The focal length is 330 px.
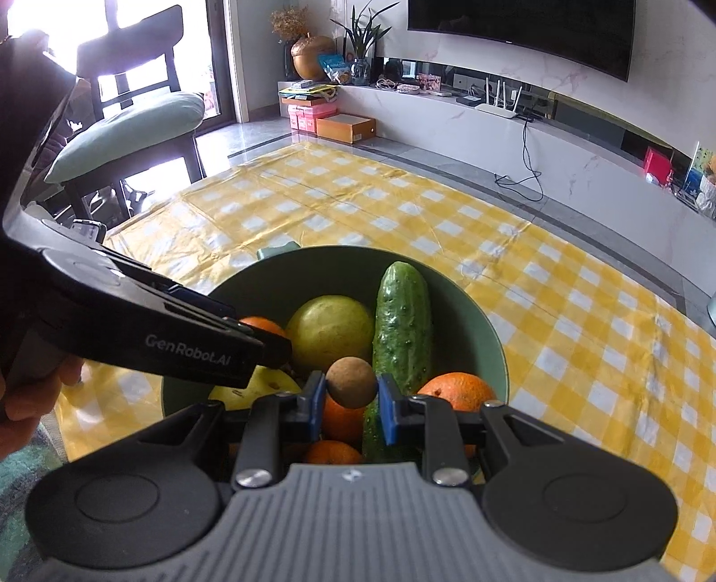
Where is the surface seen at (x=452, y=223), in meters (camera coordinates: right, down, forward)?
(0.130, -0.103, 0.418)

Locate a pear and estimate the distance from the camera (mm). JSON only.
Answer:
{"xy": [329, 331], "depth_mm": 219}

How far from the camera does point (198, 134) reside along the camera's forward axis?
2.174m

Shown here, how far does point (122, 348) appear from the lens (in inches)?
2.94

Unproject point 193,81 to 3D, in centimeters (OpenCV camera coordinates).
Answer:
(-124.3, -171.6, 198.7)

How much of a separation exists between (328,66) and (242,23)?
85.9 centimetres

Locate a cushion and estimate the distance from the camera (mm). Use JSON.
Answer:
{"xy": [129, 124], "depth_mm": 616}

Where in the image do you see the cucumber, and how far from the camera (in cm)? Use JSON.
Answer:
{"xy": [402, 326], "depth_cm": 19.9}

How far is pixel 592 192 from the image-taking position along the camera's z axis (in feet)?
3.840

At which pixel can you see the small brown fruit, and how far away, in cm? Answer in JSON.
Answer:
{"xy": [351, 381], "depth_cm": 13.1}

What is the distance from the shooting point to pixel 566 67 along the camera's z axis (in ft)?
3.515

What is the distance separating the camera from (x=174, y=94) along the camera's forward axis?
0.774m

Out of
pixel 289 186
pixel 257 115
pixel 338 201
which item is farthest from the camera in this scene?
pixel 257 115

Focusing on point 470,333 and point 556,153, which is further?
point 556,153

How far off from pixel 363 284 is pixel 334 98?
205.0 centimetres

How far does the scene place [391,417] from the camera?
9.6cm

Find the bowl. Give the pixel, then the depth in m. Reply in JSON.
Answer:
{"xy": [474, 314], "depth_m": 0.202}

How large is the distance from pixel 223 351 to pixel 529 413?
23.4 centimetres

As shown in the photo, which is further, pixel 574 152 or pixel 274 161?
pixel 574 152

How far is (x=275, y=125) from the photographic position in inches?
85.32

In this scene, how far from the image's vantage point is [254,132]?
2081mm

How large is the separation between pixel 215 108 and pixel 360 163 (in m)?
2.440
